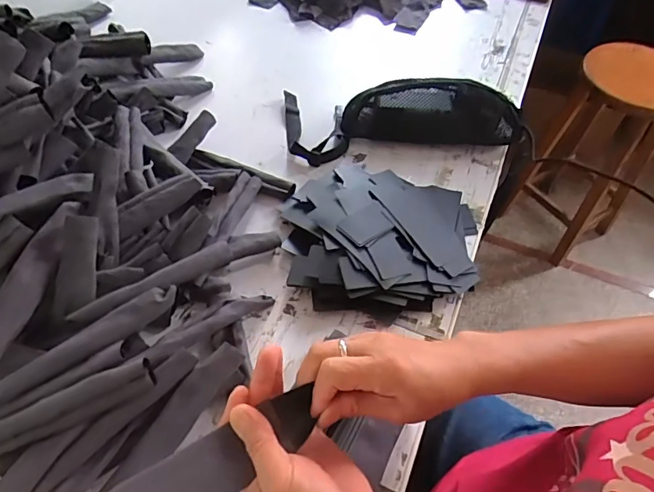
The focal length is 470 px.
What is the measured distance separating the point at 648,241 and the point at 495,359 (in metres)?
1.534

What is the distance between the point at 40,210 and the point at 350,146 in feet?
1.457

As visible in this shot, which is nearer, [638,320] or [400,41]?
[638,320]

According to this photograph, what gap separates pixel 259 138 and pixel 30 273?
1.273 feet

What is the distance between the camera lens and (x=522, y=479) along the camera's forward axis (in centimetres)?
37.4

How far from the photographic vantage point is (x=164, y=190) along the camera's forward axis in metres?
0.585

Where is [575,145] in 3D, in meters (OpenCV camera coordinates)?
(0.813, -0.329, 1.503)

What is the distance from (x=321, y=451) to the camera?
0.356m

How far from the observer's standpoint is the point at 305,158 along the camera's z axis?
737 mm

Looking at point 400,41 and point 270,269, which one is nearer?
point 270,269

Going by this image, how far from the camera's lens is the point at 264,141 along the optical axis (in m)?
0.769

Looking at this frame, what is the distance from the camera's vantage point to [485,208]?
69.6 centimetres

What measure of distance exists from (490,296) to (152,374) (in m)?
1.237

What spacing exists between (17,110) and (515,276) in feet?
4.690

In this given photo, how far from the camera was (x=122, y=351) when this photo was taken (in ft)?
1.588

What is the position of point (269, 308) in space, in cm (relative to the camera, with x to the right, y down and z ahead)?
(-7.1, 7.7, 59.2)

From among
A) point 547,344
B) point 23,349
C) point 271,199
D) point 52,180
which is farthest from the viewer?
point 271,199

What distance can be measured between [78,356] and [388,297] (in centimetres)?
33.3

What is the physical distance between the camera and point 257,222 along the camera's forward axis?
677 millimetres

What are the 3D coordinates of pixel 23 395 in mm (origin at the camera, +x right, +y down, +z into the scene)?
(-286, 141, 462)

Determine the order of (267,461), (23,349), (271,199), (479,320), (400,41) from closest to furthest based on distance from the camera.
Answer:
1. (267,461)
2. (23,349)
3. (271,199)
4. (400,41)
5. (479,320)

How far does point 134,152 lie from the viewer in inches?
25.77

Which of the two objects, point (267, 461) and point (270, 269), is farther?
point (270, 269)
